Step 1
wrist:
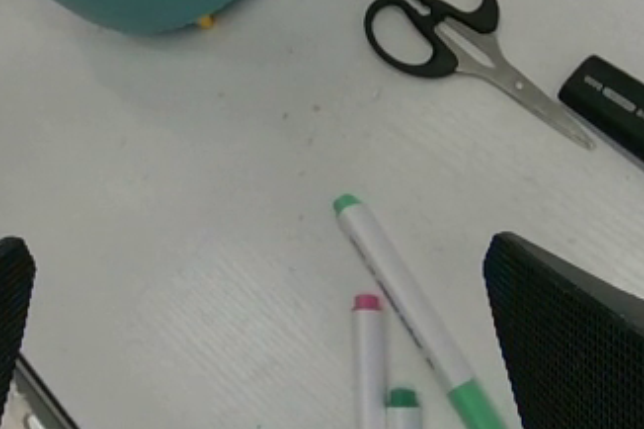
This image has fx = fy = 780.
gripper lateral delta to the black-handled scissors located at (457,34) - 8.9 cm right.
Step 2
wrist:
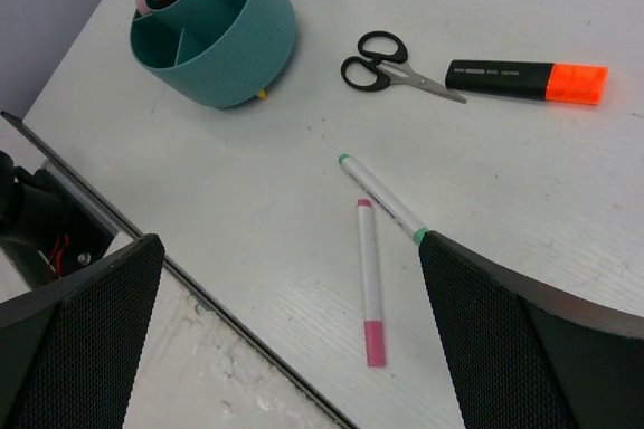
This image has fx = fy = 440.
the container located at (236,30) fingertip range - 25.9 cm.
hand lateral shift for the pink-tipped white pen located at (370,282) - 5.7 cm right.
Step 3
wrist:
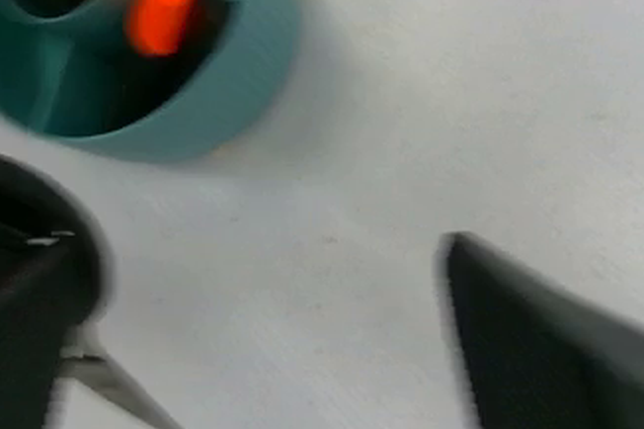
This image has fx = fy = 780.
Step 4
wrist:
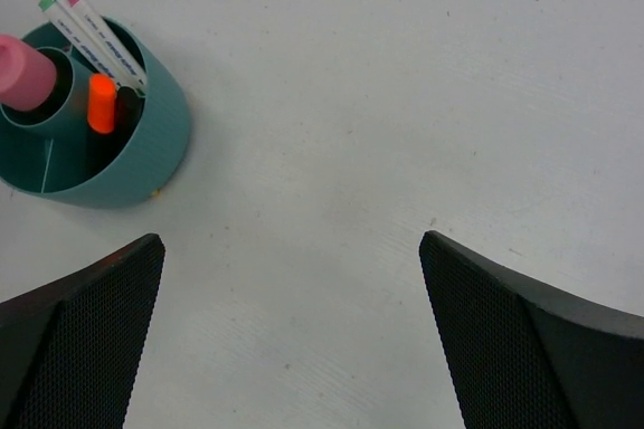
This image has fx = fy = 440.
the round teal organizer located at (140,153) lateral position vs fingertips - 11.3 cm left.
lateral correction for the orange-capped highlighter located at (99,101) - Left.
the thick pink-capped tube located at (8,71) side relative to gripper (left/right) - Left.
